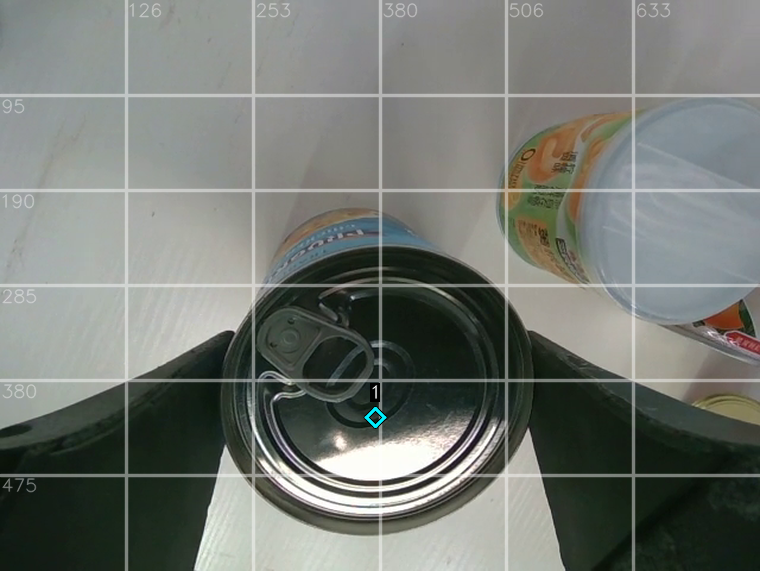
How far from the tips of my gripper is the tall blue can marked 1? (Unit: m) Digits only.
0.031
